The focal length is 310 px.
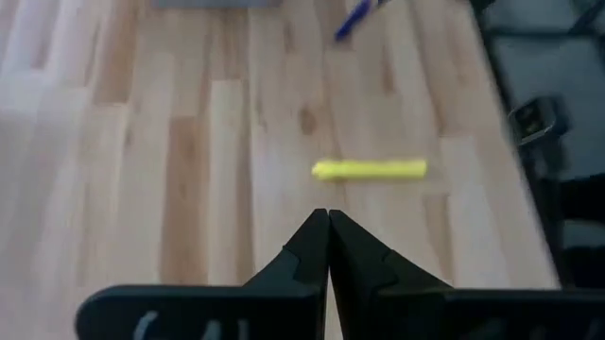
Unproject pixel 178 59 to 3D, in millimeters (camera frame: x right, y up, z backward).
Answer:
(-149, 134, -358)

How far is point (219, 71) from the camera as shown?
0.360 meters

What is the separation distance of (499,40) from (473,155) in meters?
0.207

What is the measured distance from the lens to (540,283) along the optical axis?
31.9 cm

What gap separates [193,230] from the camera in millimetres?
298

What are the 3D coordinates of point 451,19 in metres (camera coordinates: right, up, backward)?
(0.207, 0.219, -0.430)

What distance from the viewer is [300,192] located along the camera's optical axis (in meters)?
0.323

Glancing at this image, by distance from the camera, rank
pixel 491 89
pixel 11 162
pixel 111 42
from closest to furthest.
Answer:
pixel 11 162 → pixel 111 42 → pixel 491 89

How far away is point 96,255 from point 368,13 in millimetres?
427

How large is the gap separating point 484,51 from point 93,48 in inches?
19.56

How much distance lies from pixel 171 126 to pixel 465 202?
0.335 metres

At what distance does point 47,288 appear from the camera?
10.56 inches

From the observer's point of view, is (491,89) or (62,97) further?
(491,89)

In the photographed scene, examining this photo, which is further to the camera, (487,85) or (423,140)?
(487,85)

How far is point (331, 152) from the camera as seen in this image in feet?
1.122

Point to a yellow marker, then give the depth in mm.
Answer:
[369,168], 323 mm

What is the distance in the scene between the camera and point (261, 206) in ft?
1.029

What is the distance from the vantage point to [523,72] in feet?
1.398
